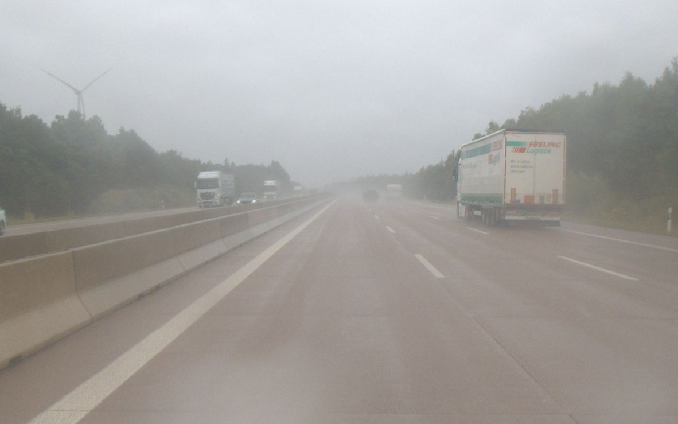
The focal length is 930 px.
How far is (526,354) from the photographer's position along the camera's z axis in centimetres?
888

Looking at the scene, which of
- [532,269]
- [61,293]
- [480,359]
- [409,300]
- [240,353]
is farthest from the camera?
[532,269]

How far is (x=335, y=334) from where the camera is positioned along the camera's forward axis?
9.86 metres

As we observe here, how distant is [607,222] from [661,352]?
94.5 feet

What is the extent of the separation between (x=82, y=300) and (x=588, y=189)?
96.5ft

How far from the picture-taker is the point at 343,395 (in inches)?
274

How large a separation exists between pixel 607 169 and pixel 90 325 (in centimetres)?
2980

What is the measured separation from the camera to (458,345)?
9.17 meters

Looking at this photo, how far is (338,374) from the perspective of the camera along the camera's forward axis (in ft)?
25.3

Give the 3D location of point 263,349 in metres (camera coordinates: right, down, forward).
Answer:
(-0.72, 1.25, 8.94)

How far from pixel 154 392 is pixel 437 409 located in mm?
2112

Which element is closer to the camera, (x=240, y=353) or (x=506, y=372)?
(x=506, y=372)

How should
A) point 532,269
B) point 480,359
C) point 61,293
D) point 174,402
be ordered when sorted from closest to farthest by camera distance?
point 174,402 < point 480,359 < point 61,293 < point 532,269

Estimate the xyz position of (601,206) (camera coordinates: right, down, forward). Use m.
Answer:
(10.50, -0.23, 36.70)

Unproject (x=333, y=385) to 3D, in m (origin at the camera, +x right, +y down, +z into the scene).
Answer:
(-0.04, 1.30, 7.31)

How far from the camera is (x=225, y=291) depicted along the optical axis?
14.1 m

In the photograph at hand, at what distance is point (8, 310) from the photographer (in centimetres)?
831

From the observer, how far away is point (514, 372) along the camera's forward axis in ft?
25.9

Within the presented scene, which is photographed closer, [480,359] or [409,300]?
[480,359]

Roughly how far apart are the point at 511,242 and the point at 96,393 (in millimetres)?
31395

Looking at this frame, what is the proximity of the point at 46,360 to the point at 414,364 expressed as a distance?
3.28m

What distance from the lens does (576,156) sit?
37028 millimetres

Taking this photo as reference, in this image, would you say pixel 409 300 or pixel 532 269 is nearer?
pixel 409 300
